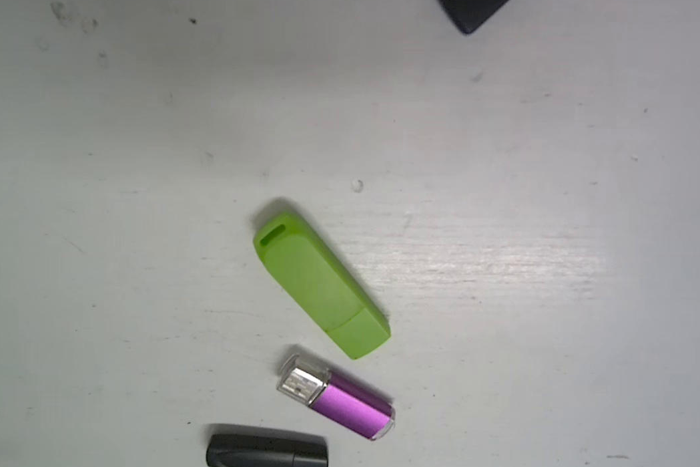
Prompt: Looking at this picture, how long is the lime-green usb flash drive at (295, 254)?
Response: 5.7 cm.

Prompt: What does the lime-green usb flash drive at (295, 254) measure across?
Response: I'd say 2.0 cm.

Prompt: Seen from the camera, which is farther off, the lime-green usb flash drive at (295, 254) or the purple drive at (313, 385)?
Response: I'd go with the purple drive.

